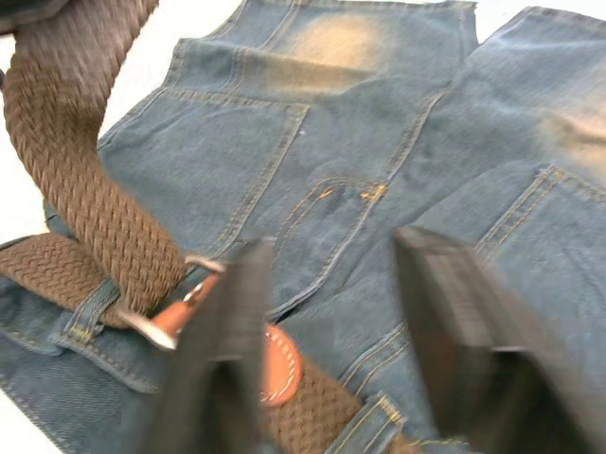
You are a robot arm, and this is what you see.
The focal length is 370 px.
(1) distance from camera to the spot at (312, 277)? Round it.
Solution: Its depth is about 8 inches.
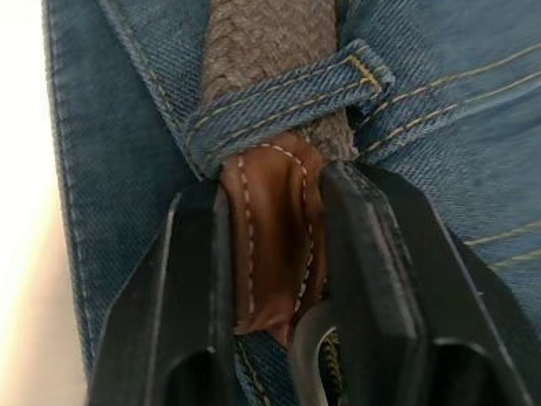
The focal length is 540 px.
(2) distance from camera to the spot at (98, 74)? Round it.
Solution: Its depth is about 5 inches.
